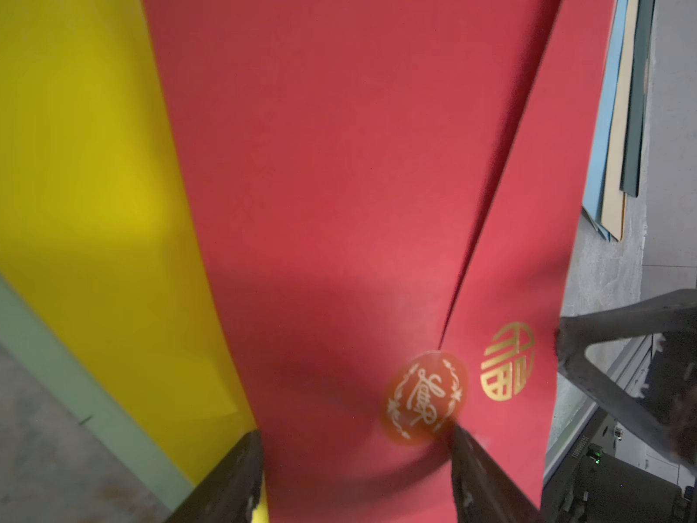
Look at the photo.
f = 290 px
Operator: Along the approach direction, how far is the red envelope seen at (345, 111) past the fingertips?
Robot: roughly 2.2 cm
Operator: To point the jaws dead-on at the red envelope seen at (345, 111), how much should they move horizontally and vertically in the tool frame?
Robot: left by 0.4 cm and up by 8.8 cm
